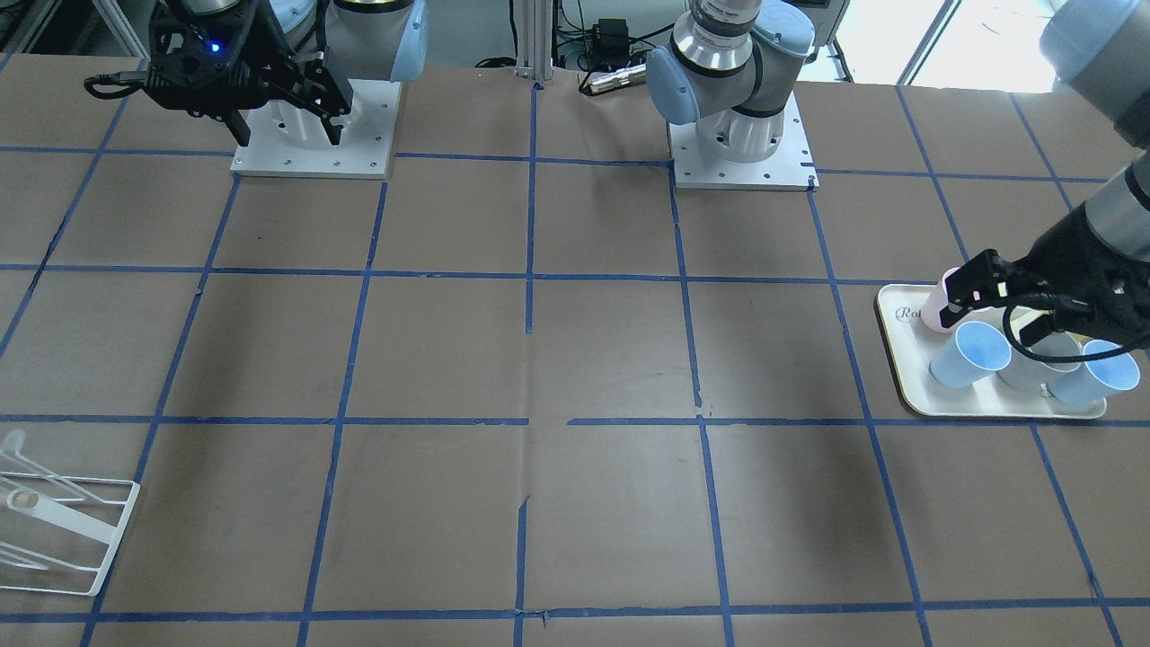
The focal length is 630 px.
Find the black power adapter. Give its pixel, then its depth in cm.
(613, 33), 227.3 cm
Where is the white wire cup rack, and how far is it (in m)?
(101, 506), 0.770 m
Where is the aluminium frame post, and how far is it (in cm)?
(534, 17), 108.5 cm
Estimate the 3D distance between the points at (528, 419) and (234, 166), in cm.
66.8
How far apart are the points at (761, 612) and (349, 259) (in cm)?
76.1
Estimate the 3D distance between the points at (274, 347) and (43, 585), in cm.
36.7
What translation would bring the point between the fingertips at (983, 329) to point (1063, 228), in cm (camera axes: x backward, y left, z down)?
12.5, 1.2, -8.7
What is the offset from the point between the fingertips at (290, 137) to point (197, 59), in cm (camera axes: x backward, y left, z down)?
17.3, -1.0, -0.5
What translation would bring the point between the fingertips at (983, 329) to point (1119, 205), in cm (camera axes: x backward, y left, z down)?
17.3, 0.5, -9.8
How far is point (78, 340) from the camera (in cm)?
87.7
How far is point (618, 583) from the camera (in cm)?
75.4
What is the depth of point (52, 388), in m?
0.840
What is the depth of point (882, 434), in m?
0.868
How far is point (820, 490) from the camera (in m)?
0.827
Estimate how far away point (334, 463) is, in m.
0.810
